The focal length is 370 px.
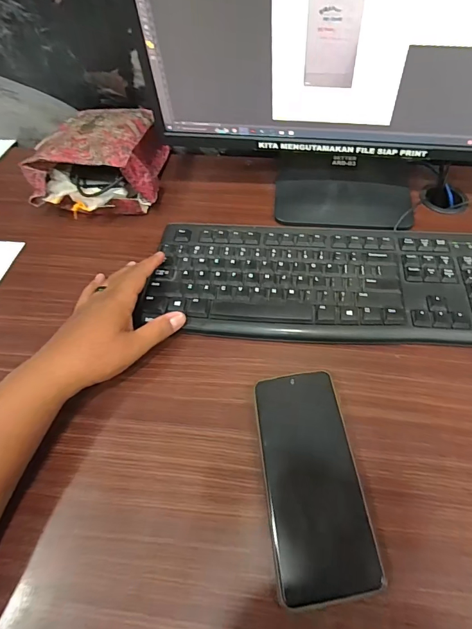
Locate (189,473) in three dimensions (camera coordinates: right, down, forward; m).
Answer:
(-0.038, 0.132, 0.350)

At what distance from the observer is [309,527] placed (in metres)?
0.311

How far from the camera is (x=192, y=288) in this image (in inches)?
16.86

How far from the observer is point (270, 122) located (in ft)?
1.427

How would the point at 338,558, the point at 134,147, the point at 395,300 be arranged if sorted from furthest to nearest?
the point at 134,147, the point at 395,300, the point at 338,558

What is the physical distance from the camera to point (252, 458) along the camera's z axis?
0.352 metres

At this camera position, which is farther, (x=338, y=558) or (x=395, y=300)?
(x=395, y=300)

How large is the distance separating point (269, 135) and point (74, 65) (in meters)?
0.318

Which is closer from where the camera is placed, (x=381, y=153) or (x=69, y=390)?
(x=69, y=390)

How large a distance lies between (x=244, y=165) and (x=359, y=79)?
0.778ft

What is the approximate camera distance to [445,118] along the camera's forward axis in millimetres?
618

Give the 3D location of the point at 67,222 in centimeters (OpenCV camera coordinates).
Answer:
(-23.4, -13.3, 53.7)

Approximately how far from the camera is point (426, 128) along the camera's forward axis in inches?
25.40

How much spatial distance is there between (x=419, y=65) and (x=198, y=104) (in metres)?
0.435

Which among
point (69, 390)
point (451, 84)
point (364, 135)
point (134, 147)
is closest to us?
point (69, 390)

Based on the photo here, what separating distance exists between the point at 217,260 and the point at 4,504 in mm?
283

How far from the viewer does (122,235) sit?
52.8cm

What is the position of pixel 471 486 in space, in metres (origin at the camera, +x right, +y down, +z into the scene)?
(0.196, 0.141, 0.317)

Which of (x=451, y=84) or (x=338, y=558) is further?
(x=451, y=84)

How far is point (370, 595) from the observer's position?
28.6cm

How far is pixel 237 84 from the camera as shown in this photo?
1.335 ft

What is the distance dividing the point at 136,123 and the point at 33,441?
0.405 meters

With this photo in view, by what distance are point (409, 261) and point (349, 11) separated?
10.63 inches
